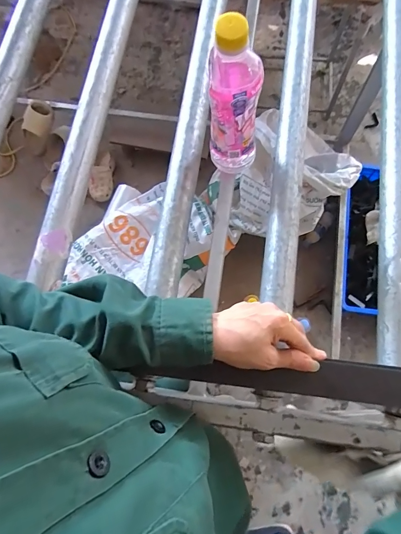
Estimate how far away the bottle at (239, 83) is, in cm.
38.3
